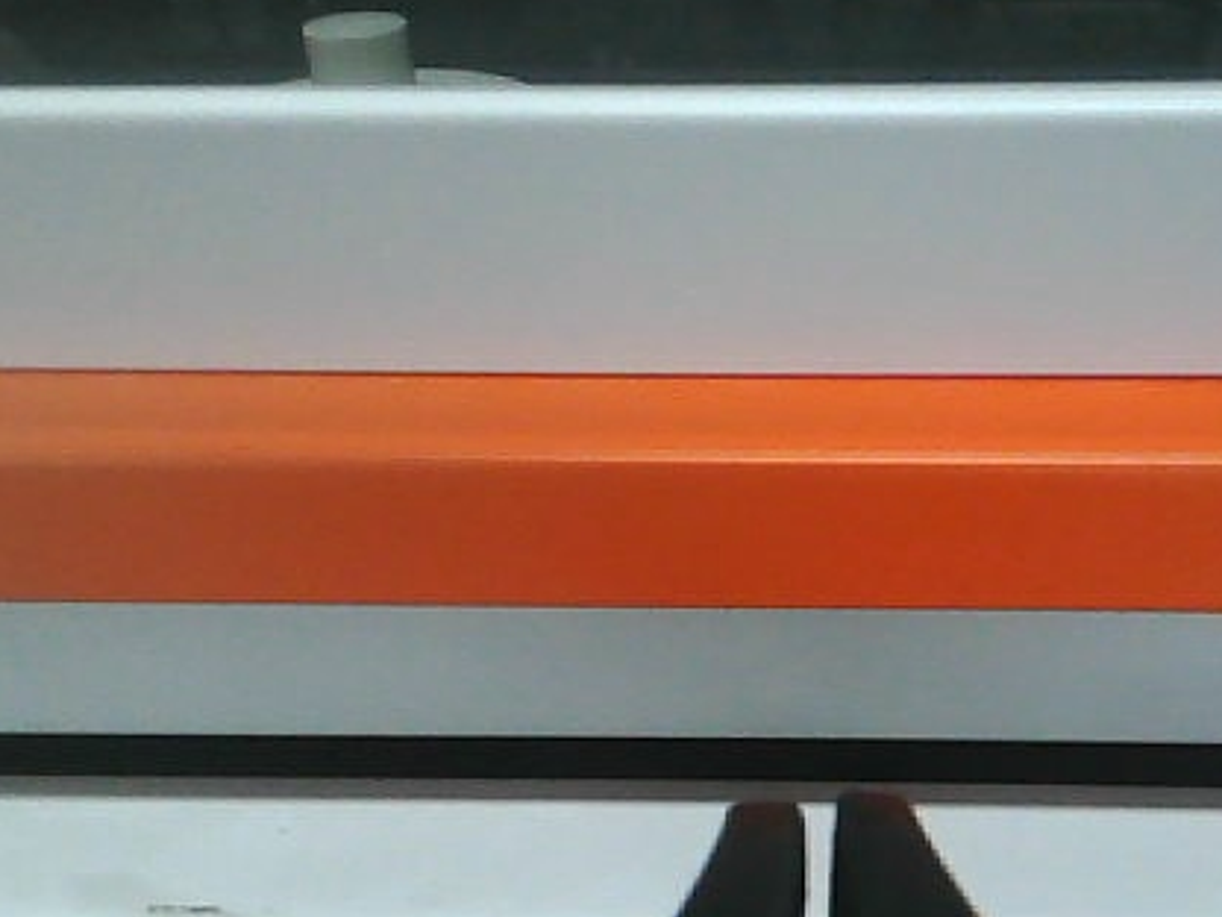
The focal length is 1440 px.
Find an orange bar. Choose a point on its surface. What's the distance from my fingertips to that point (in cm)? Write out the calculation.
Where the fingertips would meet: at (818, 907), depth ≈ 12.0 cm
Orange bar: at (392, 489), depth ≈ 19.5 cm
Forward = object depth - fingertip depth = 19.5 - 12.0 = 7.5 cm
Right of the fingertips ≈ -5.8 cm
Down from the fingertips ≈ -3.8 cm
Distance = √(forward² + right² + down²) = √(7.5² + (-5.8)² + (-3.8)²) = 10.2 cm
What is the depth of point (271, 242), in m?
0.20
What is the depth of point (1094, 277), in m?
0.20
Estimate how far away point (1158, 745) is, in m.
0.25
